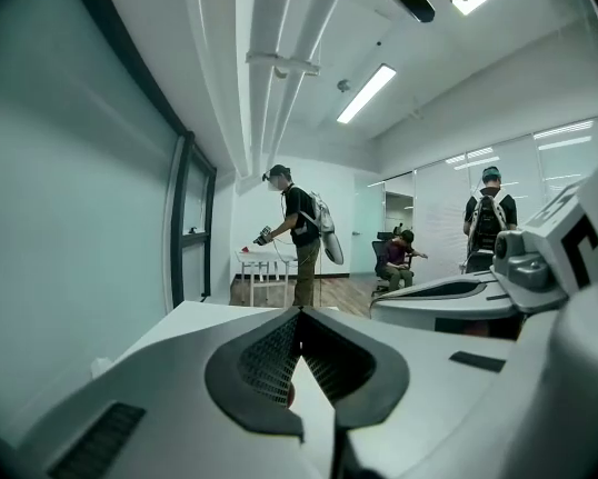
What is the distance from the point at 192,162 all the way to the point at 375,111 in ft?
10.756

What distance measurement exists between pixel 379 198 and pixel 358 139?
5.087ft

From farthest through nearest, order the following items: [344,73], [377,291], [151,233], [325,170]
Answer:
[325,170], [377,291], [344,73], [151,233]

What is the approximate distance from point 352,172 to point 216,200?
2998 millimetres

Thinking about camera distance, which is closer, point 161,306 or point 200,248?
point 161,306

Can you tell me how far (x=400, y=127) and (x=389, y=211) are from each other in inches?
78.27

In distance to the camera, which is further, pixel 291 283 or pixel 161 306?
pixel 291 283

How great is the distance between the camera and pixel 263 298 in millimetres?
2544

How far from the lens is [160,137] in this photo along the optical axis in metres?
0.799

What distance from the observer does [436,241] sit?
2506 millimetres

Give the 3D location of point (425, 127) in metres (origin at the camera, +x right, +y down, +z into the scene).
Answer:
(2.408, -2.109, 2.344)

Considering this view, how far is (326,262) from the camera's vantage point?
3.644m

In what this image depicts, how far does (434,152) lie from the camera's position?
2313 mm

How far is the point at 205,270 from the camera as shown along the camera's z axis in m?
2.149

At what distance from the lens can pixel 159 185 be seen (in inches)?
36.50

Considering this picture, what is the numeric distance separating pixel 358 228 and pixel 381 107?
2583 mm

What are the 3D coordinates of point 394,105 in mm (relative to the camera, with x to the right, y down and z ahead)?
(1750, -2452, 2294)

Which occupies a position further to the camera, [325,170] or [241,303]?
[325,170]

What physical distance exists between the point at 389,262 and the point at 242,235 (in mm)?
2654

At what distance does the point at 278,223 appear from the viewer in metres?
3.311

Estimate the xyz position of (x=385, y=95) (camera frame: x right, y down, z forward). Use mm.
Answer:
(1473, -2451, 2097)

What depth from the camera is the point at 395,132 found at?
10.100ft

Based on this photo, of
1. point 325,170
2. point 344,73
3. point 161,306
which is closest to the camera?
point 161,306
